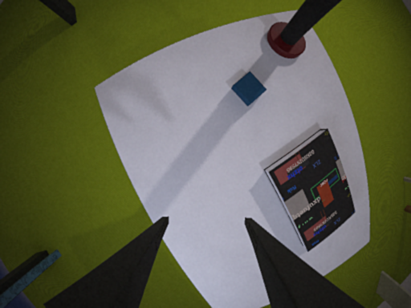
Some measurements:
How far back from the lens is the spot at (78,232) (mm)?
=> The depth is 1233 mm.
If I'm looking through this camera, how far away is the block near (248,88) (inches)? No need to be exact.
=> Somewhere near 12 in.
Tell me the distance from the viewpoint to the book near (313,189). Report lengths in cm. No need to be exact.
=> Estimated at 32 cm.
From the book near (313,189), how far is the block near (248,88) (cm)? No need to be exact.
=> My estimate is 24 cm.
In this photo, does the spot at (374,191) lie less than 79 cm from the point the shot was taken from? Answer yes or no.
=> no
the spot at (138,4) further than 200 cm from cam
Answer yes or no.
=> no
